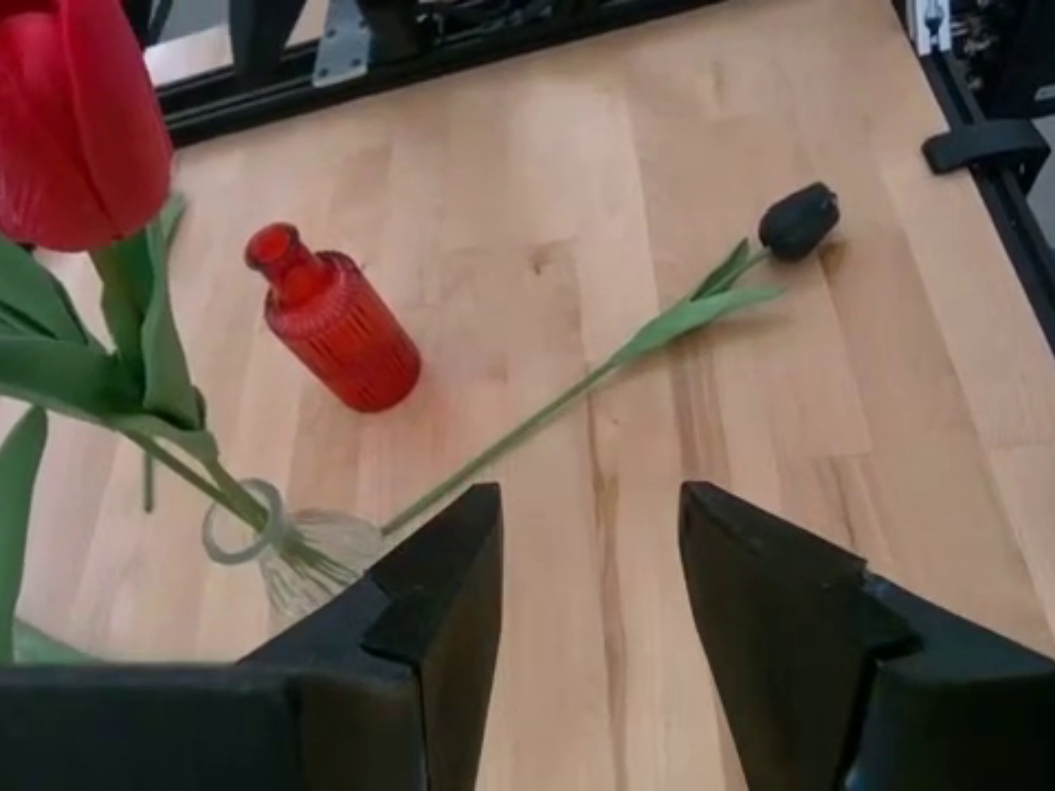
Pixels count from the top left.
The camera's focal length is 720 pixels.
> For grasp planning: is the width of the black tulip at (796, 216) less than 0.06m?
Yes
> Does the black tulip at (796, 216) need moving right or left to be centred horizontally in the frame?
Left
